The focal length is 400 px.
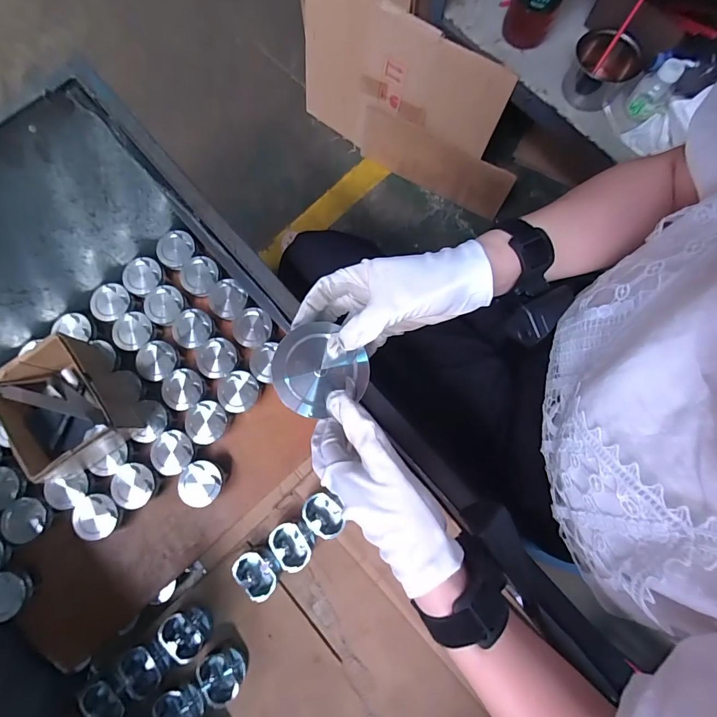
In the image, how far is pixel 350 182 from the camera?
4.024 ft

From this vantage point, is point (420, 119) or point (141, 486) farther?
point (420, 119)

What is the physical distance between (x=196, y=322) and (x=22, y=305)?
279 mm

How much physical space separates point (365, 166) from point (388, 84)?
0.25m

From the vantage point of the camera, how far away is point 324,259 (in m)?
0.51

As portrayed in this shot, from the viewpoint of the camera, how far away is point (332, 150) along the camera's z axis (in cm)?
123.2

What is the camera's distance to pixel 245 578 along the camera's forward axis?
681mm

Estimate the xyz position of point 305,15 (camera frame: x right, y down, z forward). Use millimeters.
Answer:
(-138, -895, 1035)

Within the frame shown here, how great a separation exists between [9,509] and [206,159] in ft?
3.33

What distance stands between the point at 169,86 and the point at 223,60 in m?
0.21

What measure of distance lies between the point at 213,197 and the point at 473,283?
114.2 centimetres

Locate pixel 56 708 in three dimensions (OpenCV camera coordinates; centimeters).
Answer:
(-50.3, 58.2, 66.0)

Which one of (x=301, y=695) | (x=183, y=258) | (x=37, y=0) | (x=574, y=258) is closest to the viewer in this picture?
(x=574, y=258)

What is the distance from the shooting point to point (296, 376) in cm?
31.0

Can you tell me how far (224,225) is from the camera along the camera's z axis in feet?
1.45

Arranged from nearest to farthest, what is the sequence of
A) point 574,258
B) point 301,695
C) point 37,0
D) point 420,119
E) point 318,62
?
point 574,258 → point 301,695 → point 420,119 → point 318,62 → point 37,0

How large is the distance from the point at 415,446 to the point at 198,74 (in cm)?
158.1

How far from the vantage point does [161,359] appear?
2.398 ft

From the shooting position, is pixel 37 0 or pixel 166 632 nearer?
pixel 166 632

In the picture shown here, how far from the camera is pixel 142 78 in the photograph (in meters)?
1.50

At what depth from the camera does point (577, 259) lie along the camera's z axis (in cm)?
35.5

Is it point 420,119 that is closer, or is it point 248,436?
point 248,436

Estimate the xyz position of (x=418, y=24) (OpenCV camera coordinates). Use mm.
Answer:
(132, -733, 869)
